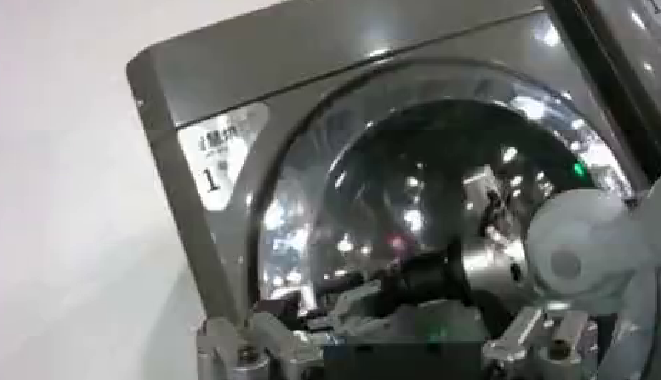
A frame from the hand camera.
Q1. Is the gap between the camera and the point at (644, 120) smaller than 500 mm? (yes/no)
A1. No

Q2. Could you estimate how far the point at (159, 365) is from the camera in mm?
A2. Approx. 1226 mm

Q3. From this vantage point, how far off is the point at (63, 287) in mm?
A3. Approx. 1263 mm

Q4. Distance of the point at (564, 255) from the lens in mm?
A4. Approx. 383 mm

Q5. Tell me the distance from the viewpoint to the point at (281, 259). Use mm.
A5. Approx. 566 mm

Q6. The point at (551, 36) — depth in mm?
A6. Approx. 707 mm

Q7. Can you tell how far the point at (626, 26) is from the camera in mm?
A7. Approx. 737 mm

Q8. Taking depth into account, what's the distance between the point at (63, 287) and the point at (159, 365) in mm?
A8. Approx. 319 mm

